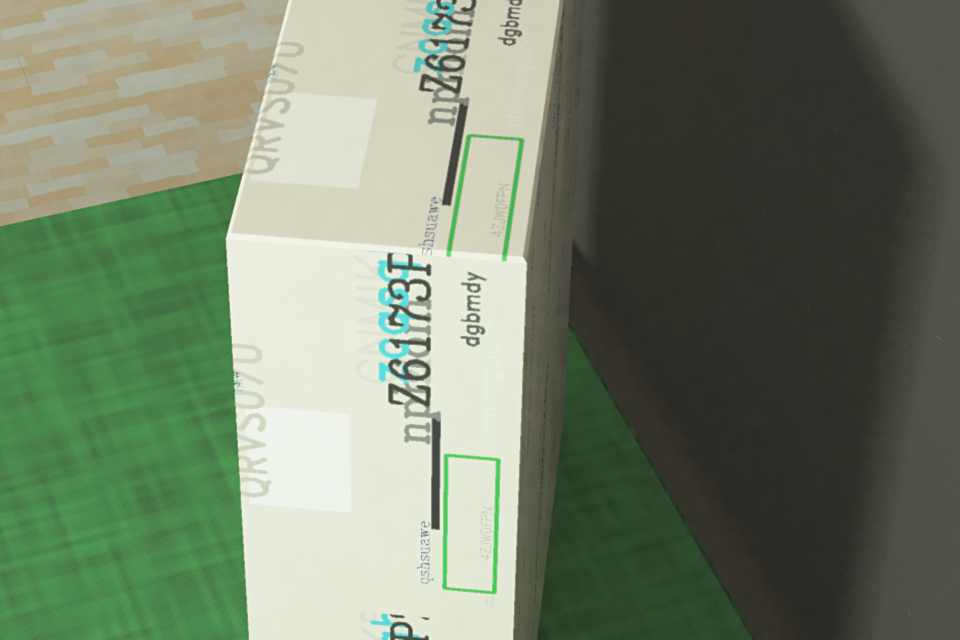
The distance between the lens and point [563, 370] is 0.760 meters.
As the crow flies, point [464, 369] to point [287, 501] is 0.054 meters.
Of point [452, 281] and point [233, 535], the more remote from the camera is point [233, 535].
The camera depth at point [287, 501] is 0.573 meters.
Subtracting the depth of point [537, 458] from that of point [227, 137] gives 1.393 meters.
